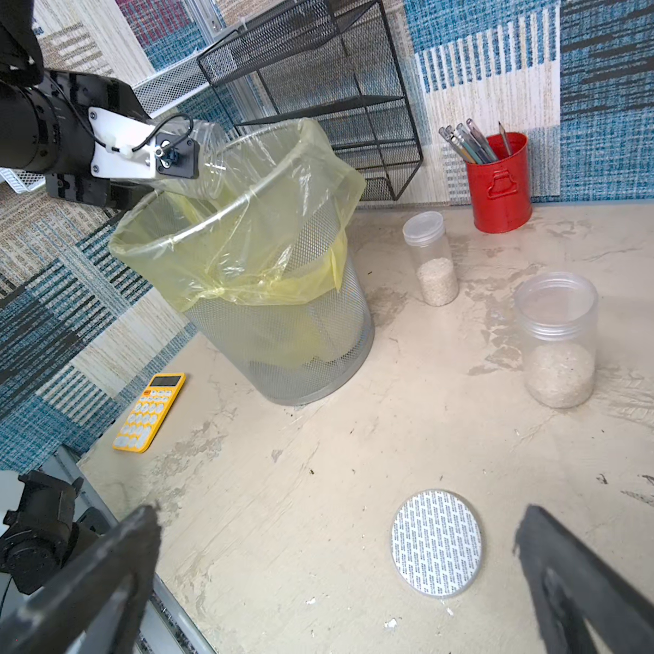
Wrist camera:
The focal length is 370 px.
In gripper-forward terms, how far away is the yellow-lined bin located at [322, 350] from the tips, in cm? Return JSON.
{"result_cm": 34.9}
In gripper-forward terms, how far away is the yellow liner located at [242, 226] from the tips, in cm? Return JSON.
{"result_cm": 27.8}
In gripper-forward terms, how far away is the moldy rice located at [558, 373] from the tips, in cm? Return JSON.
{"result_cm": 23.0}
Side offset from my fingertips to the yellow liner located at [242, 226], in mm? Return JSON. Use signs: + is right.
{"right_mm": -93}
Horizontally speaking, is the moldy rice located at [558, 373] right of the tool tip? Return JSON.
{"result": true}
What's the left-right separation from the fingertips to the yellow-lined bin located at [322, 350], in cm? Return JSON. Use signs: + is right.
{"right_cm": -2.7}
